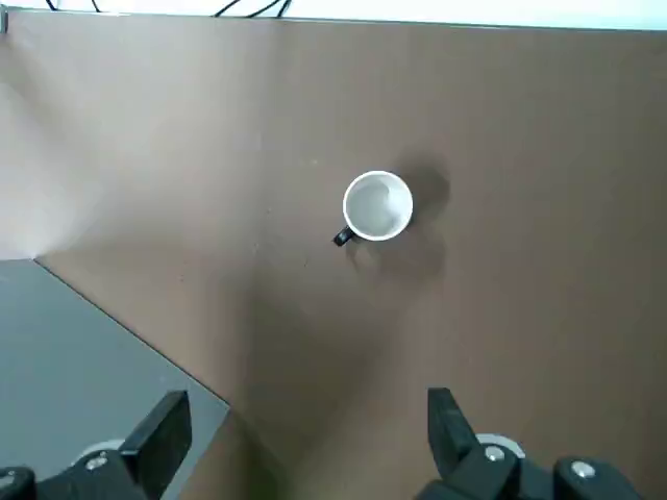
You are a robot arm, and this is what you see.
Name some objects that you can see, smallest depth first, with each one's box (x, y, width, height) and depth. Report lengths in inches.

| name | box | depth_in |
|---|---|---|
| gray flat panel | [0, 260, 228, 238] | 19.3 |
| white mug | [334, 171, 79, 75] | 24.6 |

